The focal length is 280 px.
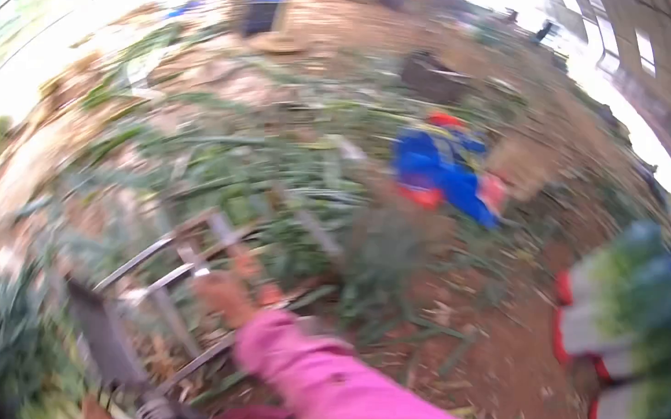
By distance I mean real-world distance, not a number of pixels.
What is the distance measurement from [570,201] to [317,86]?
6.696 feet

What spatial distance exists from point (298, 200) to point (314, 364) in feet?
2.157

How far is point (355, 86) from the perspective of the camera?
5.442 feet

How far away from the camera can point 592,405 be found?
678mm

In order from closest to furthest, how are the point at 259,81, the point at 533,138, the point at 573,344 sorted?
the point at 573,344
the point at 259,81
the point at 533,138

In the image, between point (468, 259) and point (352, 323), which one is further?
point (468, 259)

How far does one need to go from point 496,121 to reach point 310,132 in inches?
55.40

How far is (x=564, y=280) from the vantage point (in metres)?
1.069

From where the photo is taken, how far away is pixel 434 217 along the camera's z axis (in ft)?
3.717

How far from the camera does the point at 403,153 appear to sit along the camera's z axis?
129.2cm

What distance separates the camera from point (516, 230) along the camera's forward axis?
49.77 inches

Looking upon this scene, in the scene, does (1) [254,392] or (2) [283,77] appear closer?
(1) [254,392]

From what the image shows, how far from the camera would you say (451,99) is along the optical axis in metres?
1.860

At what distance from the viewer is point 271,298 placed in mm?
691

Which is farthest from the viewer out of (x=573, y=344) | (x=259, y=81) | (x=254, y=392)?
(x=259, y=81)

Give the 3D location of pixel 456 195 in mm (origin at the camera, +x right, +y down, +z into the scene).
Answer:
(565, -65, 1242)

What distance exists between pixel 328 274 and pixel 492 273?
0.736 m

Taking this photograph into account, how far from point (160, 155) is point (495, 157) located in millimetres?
1840

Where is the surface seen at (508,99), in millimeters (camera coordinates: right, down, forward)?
(1632, -1075, 2201)

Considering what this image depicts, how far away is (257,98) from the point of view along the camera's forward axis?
138.5 cm

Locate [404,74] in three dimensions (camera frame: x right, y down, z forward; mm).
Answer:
(489, -1007, 1883)

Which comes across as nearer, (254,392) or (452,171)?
(254,392)

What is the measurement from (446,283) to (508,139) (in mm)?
1279
